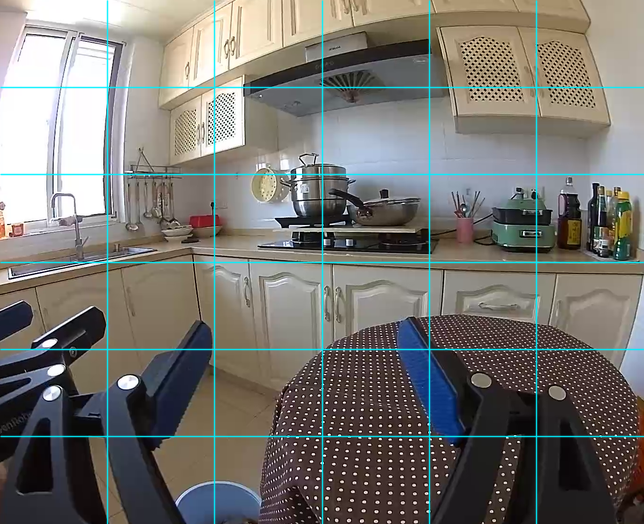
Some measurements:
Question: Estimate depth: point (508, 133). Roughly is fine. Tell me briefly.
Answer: In this image, the depth of point (508, 133) is roughly 4 ft.

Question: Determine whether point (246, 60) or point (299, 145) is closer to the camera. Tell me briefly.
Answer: The nearer to the camera, of point (246, 60) and point (299, 145), is point (246, 60).

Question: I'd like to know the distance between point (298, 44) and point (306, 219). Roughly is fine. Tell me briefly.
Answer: Point (306, 219) lies at a distance from point (298, 44) of about 3 ft.

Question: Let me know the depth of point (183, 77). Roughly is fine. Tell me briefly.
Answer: Point (183, 77) is at a depth of 5 ft.

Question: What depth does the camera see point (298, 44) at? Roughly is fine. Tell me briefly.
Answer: Point (298, 44) has a depth from the camera of 4 ft.

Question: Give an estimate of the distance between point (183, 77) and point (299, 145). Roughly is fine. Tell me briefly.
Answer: Point (183, 77) and point (299, 145) are 3 ft apart.

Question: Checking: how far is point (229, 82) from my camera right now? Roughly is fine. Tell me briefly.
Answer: The depth of point (229, 82) is 5 ft.

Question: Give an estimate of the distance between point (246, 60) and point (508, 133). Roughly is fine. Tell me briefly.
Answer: In the real scene, point (246, 60) and point (508, 133) are separated by 5 ft, point to point.

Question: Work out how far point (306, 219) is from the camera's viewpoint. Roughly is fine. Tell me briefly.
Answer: The depth of point (306, 219) is 4 ft.

